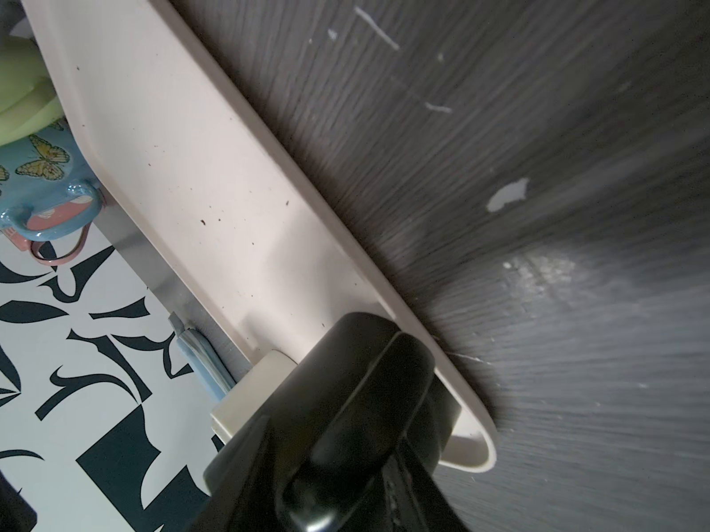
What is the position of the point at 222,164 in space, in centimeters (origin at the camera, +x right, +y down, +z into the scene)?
(-7.4, -5.3, 16.1)

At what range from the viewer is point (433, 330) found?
0.14 meters

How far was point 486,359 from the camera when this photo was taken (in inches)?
5.01

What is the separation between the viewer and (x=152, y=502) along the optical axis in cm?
58.6

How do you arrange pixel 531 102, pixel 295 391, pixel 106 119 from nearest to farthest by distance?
pixel 531 102 < pixel 295 391 < pixel 106 119

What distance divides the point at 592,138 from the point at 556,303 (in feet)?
0.15

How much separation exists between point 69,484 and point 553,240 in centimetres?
85.7

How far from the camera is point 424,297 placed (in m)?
0.13

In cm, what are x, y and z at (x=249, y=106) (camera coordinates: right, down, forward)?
(-4.3, -6.1, 11.8)

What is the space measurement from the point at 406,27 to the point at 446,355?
0.12 meters

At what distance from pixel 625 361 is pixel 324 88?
0.401 ft

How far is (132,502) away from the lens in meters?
0.57

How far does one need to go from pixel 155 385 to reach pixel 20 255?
39.6 centimetres

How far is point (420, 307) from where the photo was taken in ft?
0.44

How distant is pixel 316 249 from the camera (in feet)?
0.50

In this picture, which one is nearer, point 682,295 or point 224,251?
point 682,295

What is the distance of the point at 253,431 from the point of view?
0.09m

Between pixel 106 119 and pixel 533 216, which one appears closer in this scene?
pixel 533 216

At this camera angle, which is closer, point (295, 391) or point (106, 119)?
point (295, 391)

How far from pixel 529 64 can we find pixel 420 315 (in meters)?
0.09

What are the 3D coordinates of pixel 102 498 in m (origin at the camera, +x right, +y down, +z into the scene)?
(-0.504, 0.437, 0.549)

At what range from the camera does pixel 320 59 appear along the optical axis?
98 millimetres

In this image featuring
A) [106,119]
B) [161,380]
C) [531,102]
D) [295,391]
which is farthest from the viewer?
[161,380]
